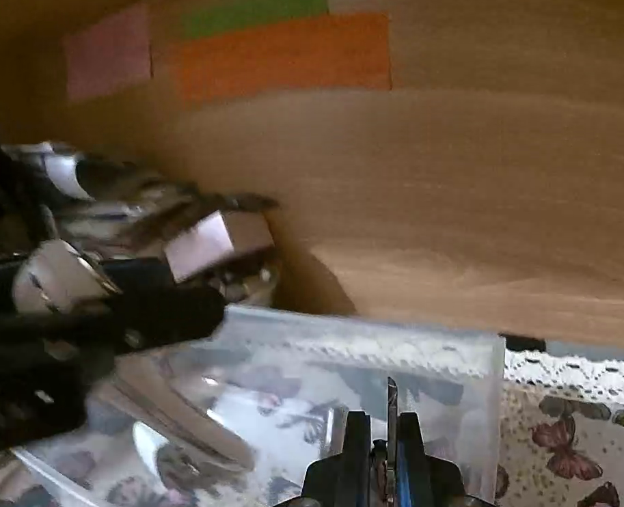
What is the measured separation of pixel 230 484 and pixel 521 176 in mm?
300

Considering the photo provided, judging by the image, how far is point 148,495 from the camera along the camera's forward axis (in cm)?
22.0

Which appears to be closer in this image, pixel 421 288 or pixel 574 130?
pixel 574 130

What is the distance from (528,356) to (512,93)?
7.91 inches

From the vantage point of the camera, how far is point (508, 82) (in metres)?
0.272

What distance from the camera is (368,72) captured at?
1.024 feet

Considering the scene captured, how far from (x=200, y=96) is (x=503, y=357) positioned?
341 millimetres

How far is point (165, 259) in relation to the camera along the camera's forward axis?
1.221 feet

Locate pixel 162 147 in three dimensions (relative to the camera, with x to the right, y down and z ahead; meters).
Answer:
(-0.158, -0.115, 0.417)

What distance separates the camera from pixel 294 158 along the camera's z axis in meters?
0.368

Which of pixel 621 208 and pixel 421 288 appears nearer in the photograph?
pixel 621 208

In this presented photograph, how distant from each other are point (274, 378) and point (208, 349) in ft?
0.224

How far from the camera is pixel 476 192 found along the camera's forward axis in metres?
0.317

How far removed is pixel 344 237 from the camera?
14.98 inches

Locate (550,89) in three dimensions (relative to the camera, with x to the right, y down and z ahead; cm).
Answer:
(16.7, -12.9, 26.0)

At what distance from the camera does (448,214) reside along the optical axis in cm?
33.4

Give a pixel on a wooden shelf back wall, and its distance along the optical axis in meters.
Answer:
(491, 178), 0.307 meters

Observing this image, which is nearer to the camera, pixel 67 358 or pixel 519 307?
pixel 67 358

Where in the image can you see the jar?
(60, 274)
